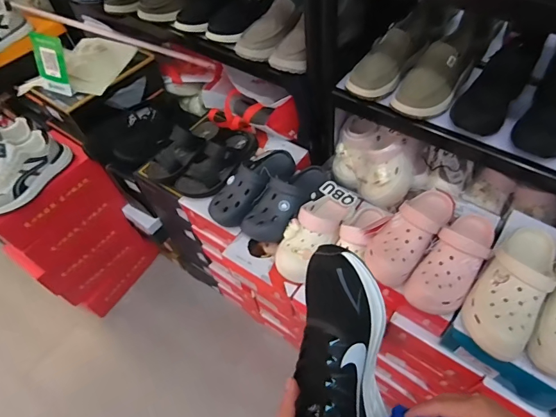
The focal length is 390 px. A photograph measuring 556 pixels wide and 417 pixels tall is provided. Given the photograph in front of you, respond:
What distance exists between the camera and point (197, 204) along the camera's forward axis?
39.93 inches

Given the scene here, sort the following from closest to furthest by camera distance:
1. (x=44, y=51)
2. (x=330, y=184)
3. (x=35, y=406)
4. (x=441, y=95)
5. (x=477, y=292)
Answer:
(x=477, y=292)
(x=441, y=95)
(x=330, y=184)
(x=44, y=51)
(x=35, y=406)

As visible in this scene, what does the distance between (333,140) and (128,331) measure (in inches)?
40.74

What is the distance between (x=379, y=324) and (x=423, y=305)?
0.268 m

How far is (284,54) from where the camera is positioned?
87.5 cm

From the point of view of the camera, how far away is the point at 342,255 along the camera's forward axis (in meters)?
0.434

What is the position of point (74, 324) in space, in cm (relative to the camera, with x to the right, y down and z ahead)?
(-73.2, 41.9, 146.9)

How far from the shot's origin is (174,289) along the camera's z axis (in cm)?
152.0

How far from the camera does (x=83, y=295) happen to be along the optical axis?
4.507ft

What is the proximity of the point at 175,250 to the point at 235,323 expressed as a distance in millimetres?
361

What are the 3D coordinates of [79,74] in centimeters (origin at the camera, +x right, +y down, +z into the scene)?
(-58.8, -40.0, 120.9)

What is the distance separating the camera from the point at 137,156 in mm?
1128

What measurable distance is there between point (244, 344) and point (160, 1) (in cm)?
116.1

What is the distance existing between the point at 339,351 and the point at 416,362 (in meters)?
0.545

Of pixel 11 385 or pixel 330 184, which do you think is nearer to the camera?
pixel 330 184

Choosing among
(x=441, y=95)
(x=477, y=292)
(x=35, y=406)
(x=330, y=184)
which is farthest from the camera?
(x=35, y=406)

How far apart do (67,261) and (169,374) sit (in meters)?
0.538

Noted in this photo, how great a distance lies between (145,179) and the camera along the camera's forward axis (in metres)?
1.098

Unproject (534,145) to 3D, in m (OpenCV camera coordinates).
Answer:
(0.482, -0.119, 0.690)

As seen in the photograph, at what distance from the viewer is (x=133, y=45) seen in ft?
4.150

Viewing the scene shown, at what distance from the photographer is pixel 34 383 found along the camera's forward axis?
4.618ft

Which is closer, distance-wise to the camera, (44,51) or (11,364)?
(44,51)
